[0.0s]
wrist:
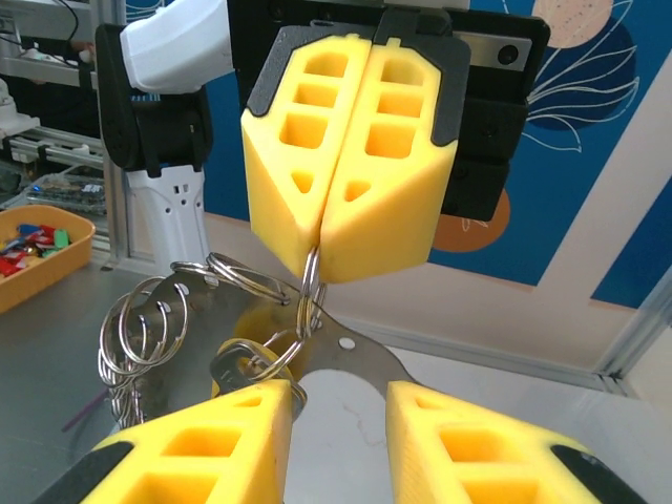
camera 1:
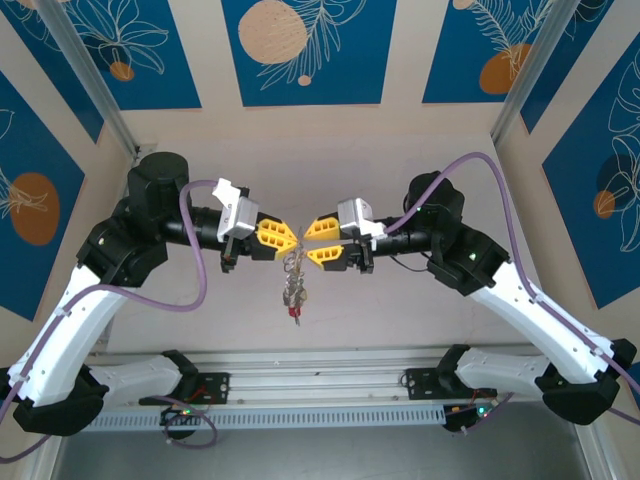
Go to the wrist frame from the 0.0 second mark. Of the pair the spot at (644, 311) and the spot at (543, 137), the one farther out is the spot at (644, 311).
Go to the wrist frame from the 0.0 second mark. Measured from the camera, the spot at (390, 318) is 33.4 inches away.
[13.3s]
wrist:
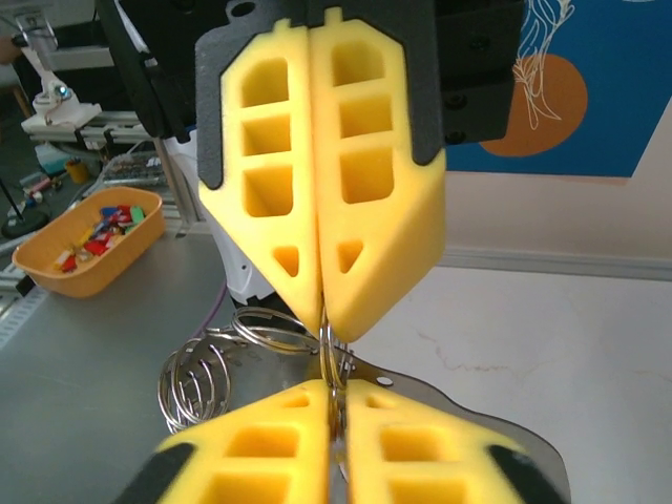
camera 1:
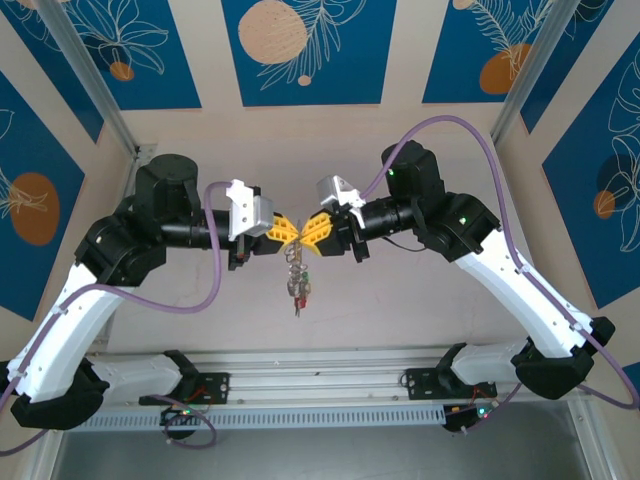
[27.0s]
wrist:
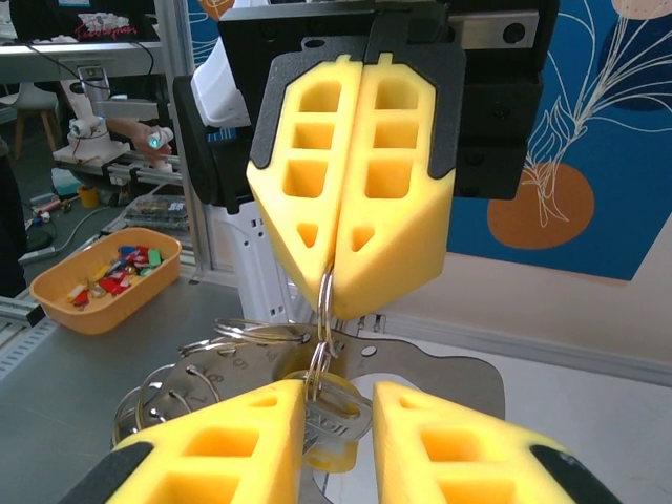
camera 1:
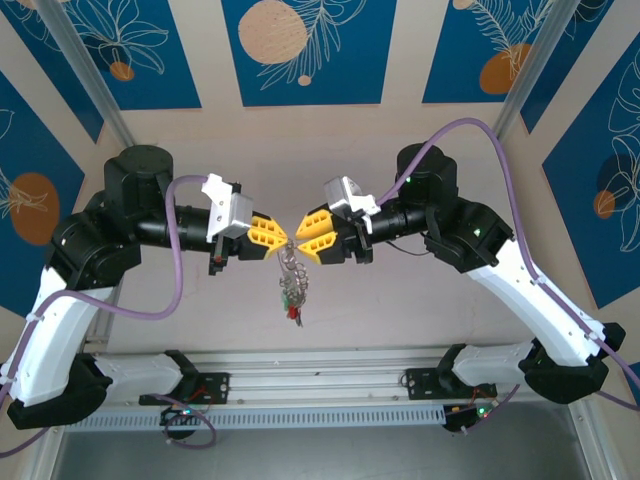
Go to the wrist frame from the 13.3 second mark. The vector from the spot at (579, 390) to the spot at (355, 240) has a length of 23.0 inches.
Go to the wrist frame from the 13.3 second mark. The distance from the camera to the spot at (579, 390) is 20.9 inches.
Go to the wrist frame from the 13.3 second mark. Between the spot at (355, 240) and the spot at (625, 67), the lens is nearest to the spot at (355, 240).
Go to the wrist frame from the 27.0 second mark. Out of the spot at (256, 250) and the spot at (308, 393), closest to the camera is the spot at (308, 393).
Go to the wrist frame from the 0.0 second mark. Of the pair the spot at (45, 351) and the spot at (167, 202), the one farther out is the spot at (45, 351).
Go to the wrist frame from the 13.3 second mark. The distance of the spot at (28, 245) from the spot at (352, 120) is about 31.9 inches.
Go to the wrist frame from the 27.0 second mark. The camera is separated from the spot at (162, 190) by 43.2 inches.
